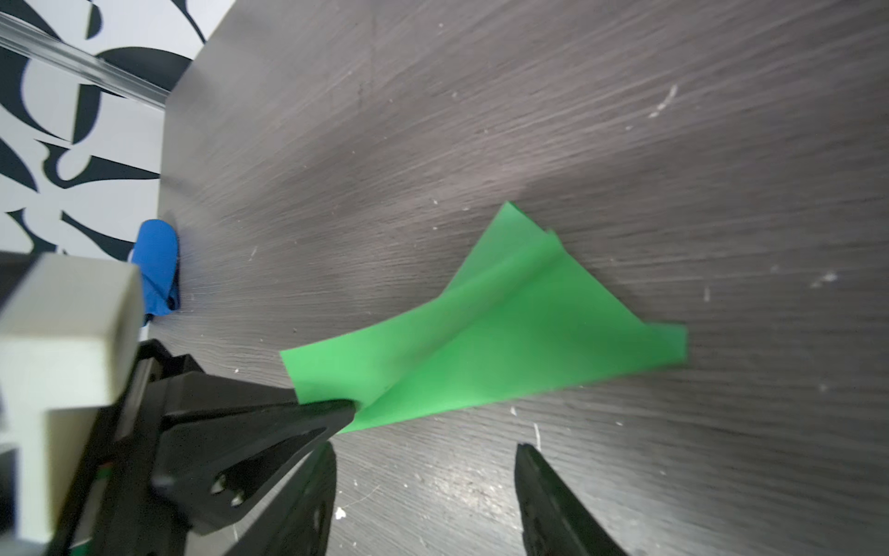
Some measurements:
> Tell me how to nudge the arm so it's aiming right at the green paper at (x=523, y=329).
Right by 4.6 centimetres, up by 0.6 centimetres
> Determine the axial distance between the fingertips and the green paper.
5.4 centimetres
